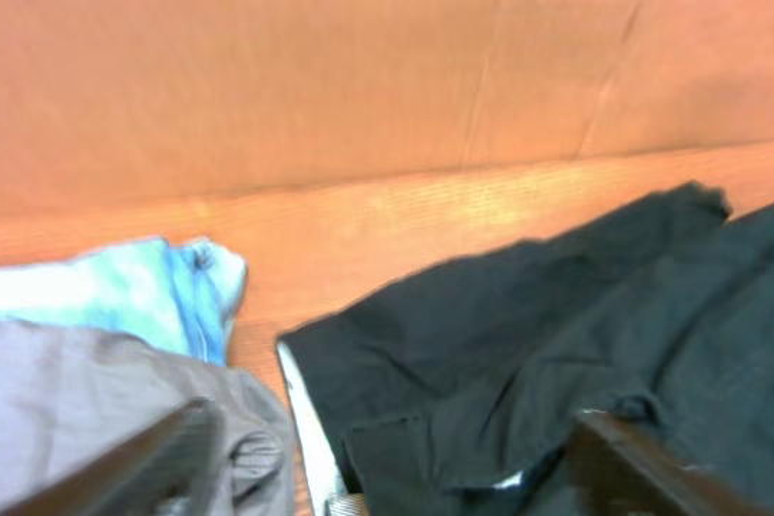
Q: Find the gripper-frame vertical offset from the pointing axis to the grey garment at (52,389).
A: Move 10.6 cm down.
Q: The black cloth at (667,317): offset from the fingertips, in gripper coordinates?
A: The gripper should go 18.1 cm right, 10.1 cm down and 19.4 cm forward.
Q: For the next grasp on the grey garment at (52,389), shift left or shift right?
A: Should be left.
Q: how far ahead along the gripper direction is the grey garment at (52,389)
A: Still 12.8 cm.
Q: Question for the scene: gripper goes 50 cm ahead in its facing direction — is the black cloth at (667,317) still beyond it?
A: No.
